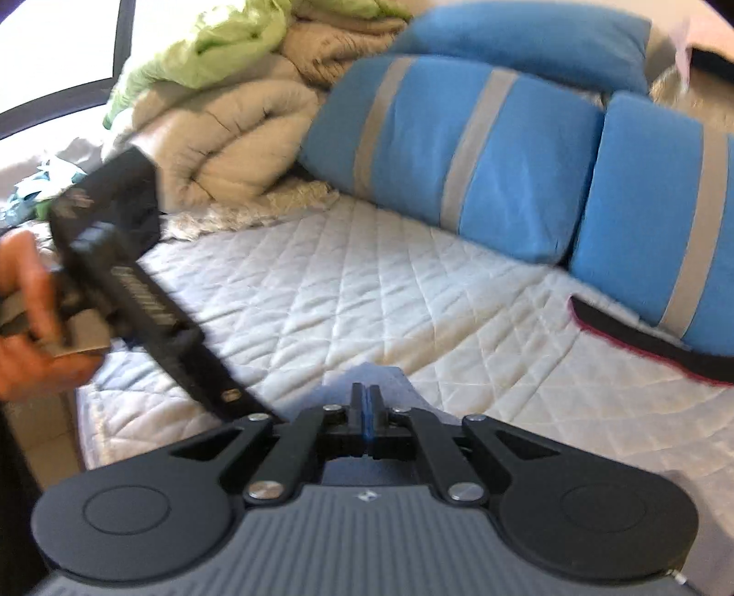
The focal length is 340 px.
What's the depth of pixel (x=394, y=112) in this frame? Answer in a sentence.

Along the camera's viewing axis, pixel (x=394, y=112) is 55.6 cm out.

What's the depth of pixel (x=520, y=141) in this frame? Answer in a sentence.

Along the camera's viewing axis, pixel (x=520, y=141) is 43.7 cm out.

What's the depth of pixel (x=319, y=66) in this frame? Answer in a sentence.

Along the camera's viewing axis, pixel (x=319, y=66) is 64.6 cm out.

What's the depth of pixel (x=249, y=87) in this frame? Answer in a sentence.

Along the camera's viewing axis, pixel (x=249, y=87) is 55.6 cm out.

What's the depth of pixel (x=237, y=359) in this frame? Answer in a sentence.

Along the camera's viewing axis, pixel (x=237, y=359) is 26.4 cm out.

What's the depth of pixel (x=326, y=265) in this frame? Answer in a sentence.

Along the camera's viewing axis, pixel (x=326, y=265) is 43.0 cm out.

